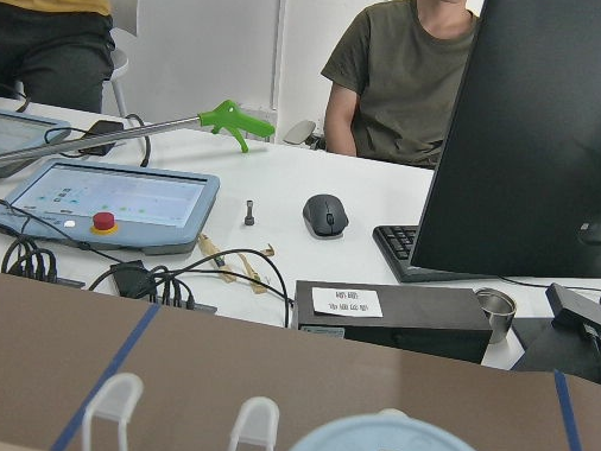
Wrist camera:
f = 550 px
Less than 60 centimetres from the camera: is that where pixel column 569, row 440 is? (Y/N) Y
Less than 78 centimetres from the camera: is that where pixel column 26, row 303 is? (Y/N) Y
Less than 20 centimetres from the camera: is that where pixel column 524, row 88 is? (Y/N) N
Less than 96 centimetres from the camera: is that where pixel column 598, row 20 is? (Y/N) Y
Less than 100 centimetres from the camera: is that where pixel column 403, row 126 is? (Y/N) N
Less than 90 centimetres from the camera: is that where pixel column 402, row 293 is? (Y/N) Y
